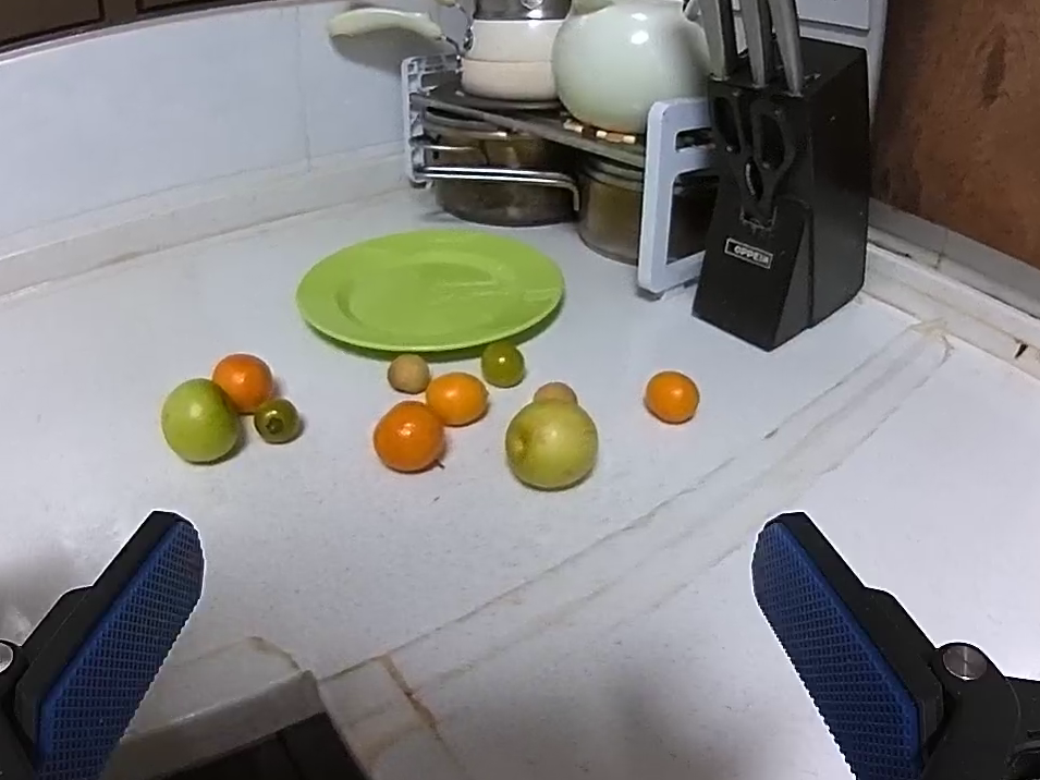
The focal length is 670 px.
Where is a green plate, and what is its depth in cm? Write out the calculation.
Position in the image: (416, 291)
Edges: (297, 298), (562, 284)
Apparent size = √((562 - 297)² + (298 - 284)²) = 265 px
Physical size ≈ 22.0 cm
Distance from the camera = focal length × physical size / apparent size = 670 × 22.0 / 265 = 55.6 cm
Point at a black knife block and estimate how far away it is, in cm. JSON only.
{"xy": [785, 267], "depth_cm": 45.9}
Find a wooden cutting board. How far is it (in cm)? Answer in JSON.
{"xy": [991, 80], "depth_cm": 39.2}
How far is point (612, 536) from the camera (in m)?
0.332
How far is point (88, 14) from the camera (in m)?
0.614
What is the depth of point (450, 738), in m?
0.233
